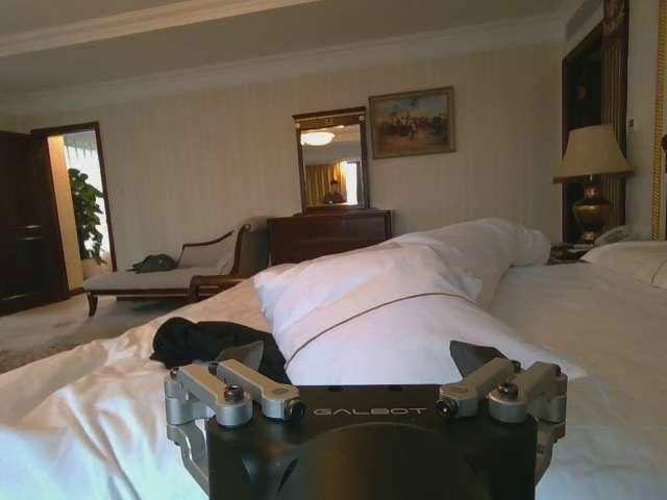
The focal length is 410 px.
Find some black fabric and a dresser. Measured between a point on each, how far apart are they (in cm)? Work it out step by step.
Black fabric: pixel (181, 343), depth ≈ 83.2 cm
Dresser: pixel (302, 236), depth ≈ 366.7 cm
Offset in the image plane ≈ 33.6 cm
Depth offset = 366.7 - 83.2 = 283.5 cm
Total distance = √(offset in the image plane² + depth offset²) = √(33.6² + 283.5²) = 285.5 cm
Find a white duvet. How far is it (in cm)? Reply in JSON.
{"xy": [81, 410], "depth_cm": 68.3}
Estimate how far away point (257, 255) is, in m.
3.80
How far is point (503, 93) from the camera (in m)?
3.56
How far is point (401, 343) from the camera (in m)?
0.53
